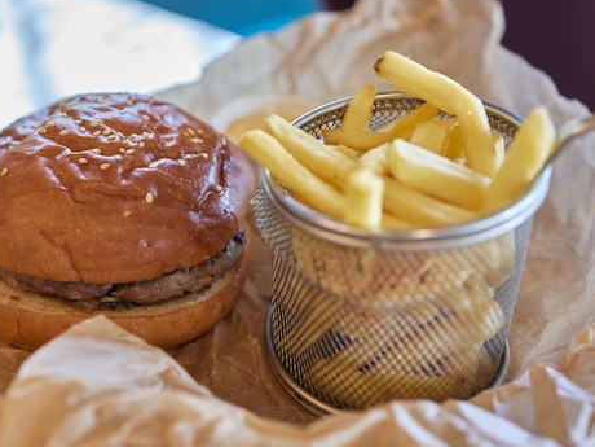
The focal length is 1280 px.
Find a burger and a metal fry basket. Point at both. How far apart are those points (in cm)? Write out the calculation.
Burger: pixel (104, 220), depth ≈ 44.2 cm
Metal fry basket: pixel (391, 290), depth ≈ 39.7 cm
Difference across the image ≈ 9.4 cm
Depth difference = 44.2 − 39.7 = 4.5 cm
Total distance = √(difference across the image² + depth difference²) = √(9.4² + 4.5²) = 10.4 cm
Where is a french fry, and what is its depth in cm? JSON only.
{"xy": [446, 103], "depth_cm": 41.3}
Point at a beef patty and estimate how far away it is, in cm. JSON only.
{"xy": [131, 289], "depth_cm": 44.9}
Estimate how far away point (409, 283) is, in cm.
39.4
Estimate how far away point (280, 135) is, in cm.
41.2
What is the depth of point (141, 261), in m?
0.440
